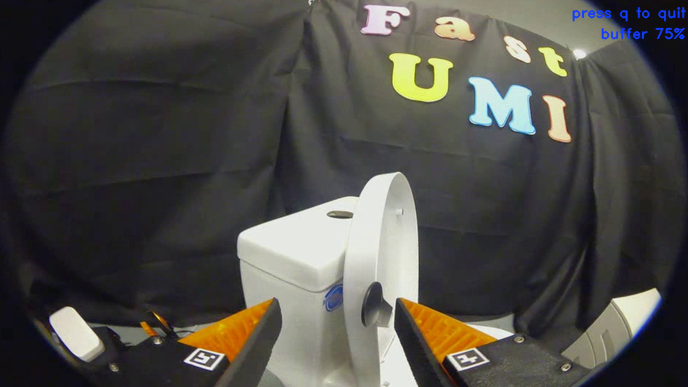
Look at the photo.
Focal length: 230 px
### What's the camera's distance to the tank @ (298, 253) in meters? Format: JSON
{"answer_m": 0.242}

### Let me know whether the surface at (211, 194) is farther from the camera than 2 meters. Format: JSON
{"answer": false}

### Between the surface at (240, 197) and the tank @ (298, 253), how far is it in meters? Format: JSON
{"answer_m": 0.850}

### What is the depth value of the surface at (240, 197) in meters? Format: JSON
{"answer_m": 0.981}

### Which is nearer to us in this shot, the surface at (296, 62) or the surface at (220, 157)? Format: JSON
{"answer": "surface at (220, 157)"}

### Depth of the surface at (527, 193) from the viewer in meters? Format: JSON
{"answer_m": 0.924}

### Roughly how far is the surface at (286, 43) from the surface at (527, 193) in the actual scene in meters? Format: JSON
{"answer_m": 1.566}

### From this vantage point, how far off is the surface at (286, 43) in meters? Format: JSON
{"answer_m": 0.995}

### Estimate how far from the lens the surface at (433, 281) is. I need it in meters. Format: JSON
{"answer_m": 1.094}

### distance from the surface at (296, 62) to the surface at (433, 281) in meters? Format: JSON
{"answer_m": 1.569}

